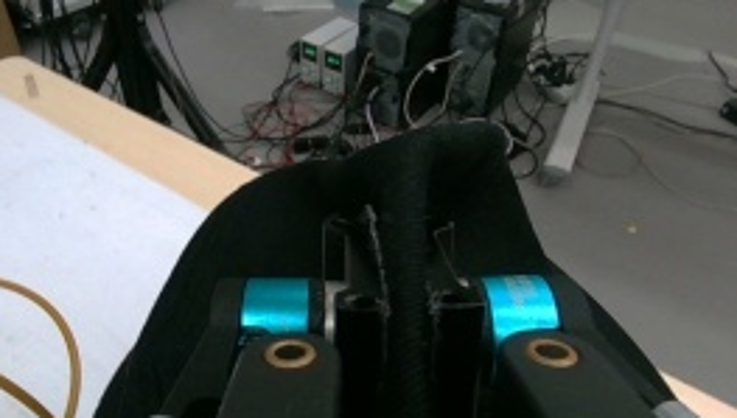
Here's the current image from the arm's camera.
Let me know the depth of point (547, 152). Report lengths in feet. ~5.6 feet
distance from camera to point (573, 102)? Report lengths in feet. ~6.2 feet
Depth of point (514, 161) from the viewer? Report lengths in feet. ~5.9 feet
